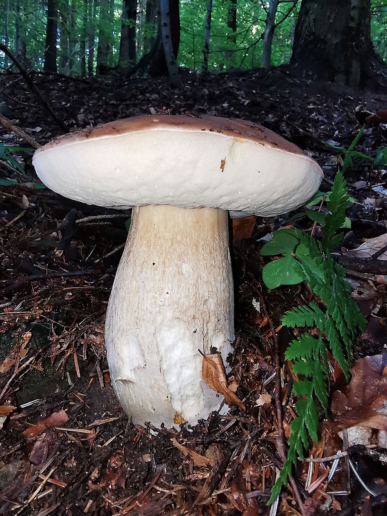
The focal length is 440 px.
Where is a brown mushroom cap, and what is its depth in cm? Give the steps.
Pixel: (180, 165)
Edges: (33, 159), (322, 173)
Apparent span = sqrt((322 - 33)^2 + (173 - 159)^2) = 289 px
Actual span: about 14.9 cm
Distance = focal length * actual span / apparent span = 440 * 14.9 / 289 = 22.7 cm
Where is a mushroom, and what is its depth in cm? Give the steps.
Pixel: (175, 241)
Edges: (157, 424), (188, 117)
Apparent span = sqrt((188 - 157)^2 + (424 - 117)^2) = 309 px
Actual span: about 19.6 cm
Distance = focal length * actual span / apparent span = 440 * 19.6 / 309 = 27.9 cm
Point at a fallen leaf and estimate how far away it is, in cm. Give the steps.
Pixel: (218, 378)
Edges: (204, 355), (242, 409)
Apparent span = sqrt((242 - 204)^2 + (409 - 355)^2) = 66 px
Actual span: about 4.3 cm
Distance = focal length * actual span / apparent span = 440 * 4.3 / 66 = 28.7 cm
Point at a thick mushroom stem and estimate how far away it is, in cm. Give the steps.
Pixel: (169, 312)
Edges: (155, 424), (182, 208)
Apparent span = sqrt((182 - 155)^2 + (424 - 208)^2) = 218 px
Actual span: about 14.2 cm
Distance = focal length * actual span / apparent span = 440 * 14.2 / 218 = 28.7 cm
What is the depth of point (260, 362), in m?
0.31
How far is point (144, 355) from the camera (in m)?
0.28
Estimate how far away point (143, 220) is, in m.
0.29
